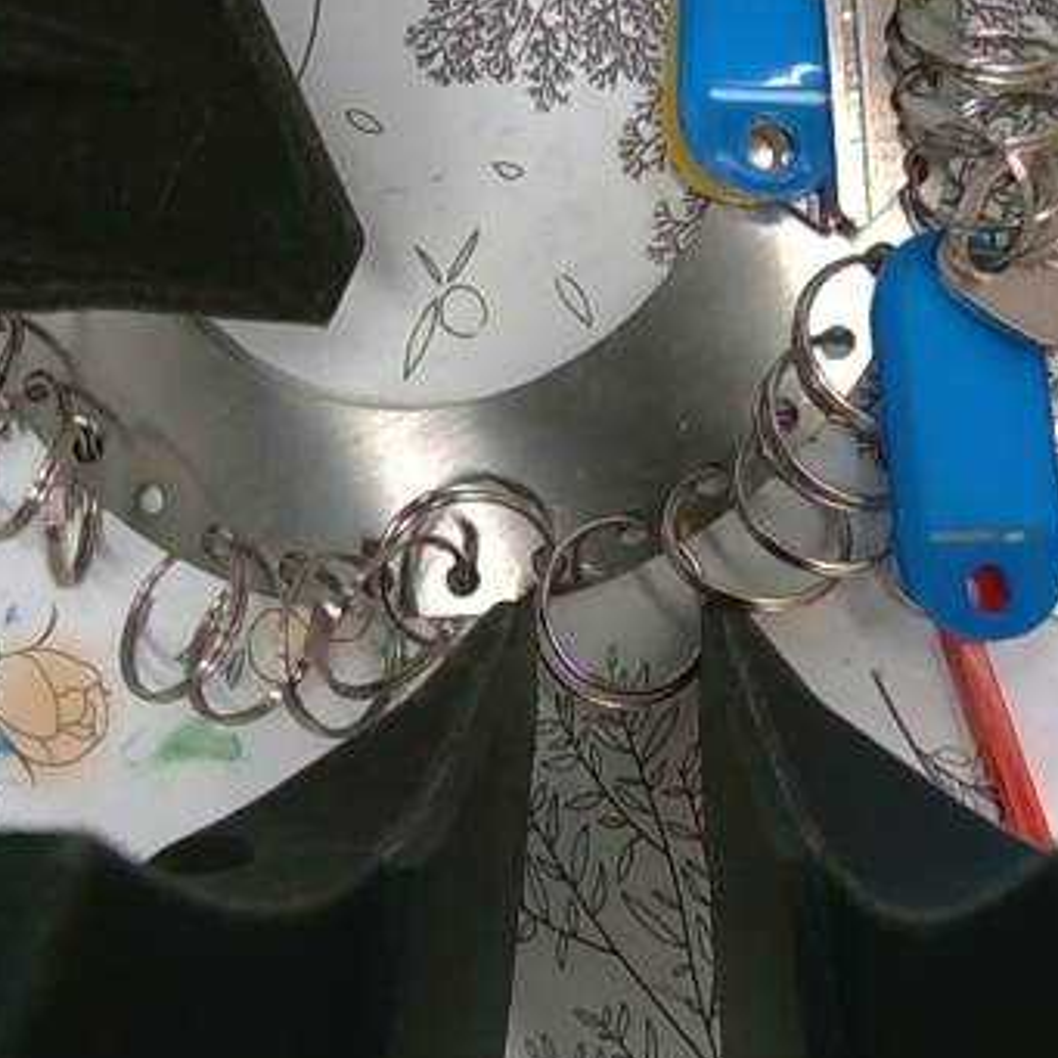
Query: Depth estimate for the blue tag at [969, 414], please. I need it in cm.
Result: Relative to the camera, the blue tag at [969, 414] sits at a depth of 13.8 cm.
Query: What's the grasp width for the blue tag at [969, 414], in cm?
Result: A gripper closing on the blue tag at [969, 414] needs an opening of about 1.9 cm.
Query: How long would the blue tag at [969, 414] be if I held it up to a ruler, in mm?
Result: End to end, the blue tag at [969, 414] spans about 40 mm.
